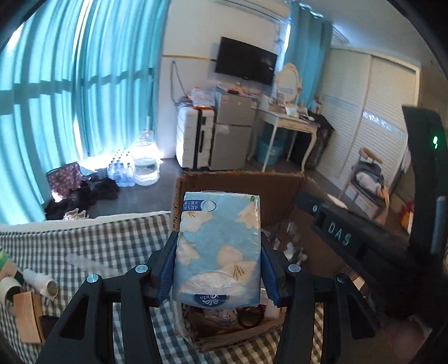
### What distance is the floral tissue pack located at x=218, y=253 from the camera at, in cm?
roughly 9.4 cm

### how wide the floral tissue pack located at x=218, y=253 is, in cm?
roughly 4.9 cm

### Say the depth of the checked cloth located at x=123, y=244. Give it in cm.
roughly 30.0 cm

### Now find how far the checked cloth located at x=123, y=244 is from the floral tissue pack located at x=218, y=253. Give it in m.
roughly 0.287 m

